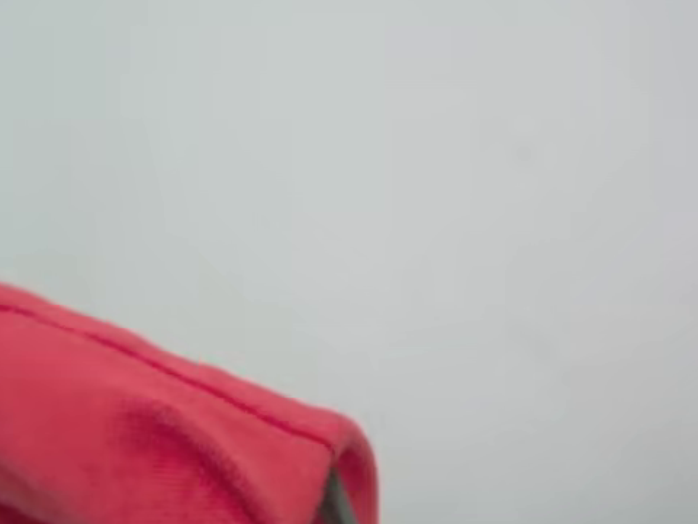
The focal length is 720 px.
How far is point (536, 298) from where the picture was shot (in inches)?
24.56

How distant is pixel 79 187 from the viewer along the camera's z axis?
0.66 metres

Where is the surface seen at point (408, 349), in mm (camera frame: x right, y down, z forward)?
(52, 78, 645)

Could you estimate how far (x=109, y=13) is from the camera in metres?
0.64

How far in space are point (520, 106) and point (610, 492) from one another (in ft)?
1.14

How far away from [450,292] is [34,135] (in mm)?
402

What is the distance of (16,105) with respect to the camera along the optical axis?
657 mm

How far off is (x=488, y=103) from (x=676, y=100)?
0.457ft

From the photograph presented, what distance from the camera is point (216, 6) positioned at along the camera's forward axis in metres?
0.62

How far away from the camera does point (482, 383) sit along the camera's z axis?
2.105ft

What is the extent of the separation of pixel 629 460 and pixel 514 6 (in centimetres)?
39.0

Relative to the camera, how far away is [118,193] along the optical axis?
0.66m

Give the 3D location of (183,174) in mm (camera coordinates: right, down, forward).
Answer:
(-149, -76, 647)

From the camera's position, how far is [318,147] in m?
0.63

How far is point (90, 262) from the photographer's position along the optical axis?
67.1cm

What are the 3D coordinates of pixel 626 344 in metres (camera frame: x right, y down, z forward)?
(0.234, 0.071, 0.620)

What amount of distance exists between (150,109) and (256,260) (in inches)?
6.18

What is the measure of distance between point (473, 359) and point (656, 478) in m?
0.20
